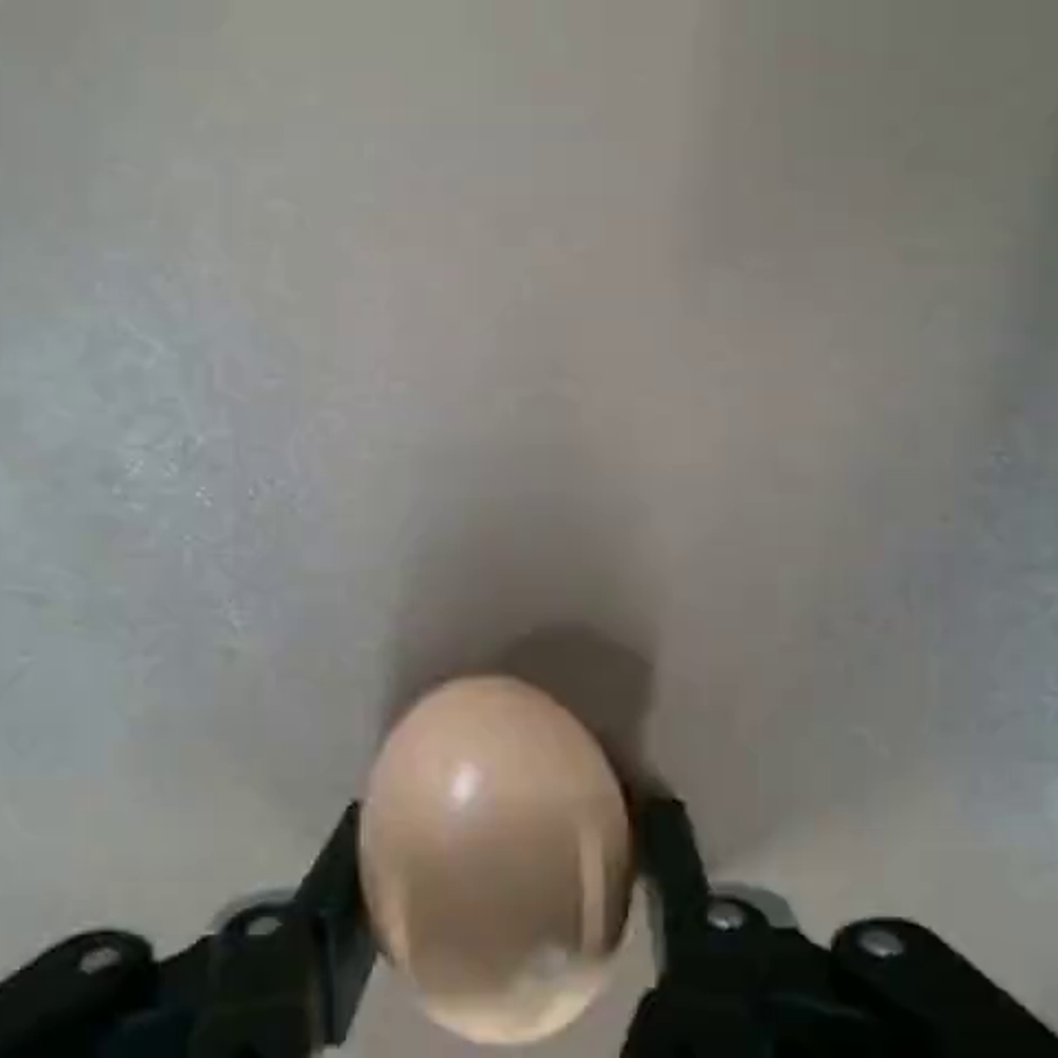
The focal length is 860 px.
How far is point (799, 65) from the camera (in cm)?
12.5
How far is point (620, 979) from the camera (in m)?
0.17
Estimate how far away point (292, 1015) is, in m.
0.08
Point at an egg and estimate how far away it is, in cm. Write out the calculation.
Position in the image: (494, 825)
Endpoints: (360, 860), (631, 860)
Span in the image = 631 - 360 = 271 px
Real span ≈ 4.1 cm
Distance from the camera = focal length * real span / span in the image = 860 * 4.1 / 271 = 13.0 cm
